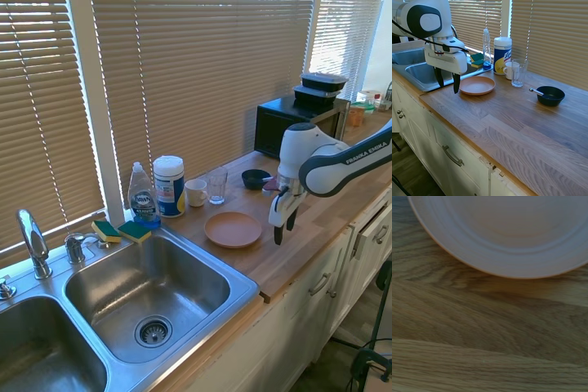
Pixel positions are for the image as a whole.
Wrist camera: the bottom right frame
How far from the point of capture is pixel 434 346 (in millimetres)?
212

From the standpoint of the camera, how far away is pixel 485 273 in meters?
0.22

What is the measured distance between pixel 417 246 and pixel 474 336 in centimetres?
9.3

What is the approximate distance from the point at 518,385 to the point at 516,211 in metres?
0.15

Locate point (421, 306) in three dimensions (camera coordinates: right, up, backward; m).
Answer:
(-0.060, -0.011, -0.214)

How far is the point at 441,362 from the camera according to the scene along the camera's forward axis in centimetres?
21.2

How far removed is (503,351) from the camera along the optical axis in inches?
8.41

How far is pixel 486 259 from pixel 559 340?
3.73 inches

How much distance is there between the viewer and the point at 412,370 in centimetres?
21.1

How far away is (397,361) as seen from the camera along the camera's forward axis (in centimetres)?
21.1

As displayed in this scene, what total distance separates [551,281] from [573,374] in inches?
3.24

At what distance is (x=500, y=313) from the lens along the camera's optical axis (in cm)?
21.5

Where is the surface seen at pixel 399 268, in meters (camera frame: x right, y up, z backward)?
(-0.080, 0.023, -0.215)

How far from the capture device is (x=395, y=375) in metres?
0.21
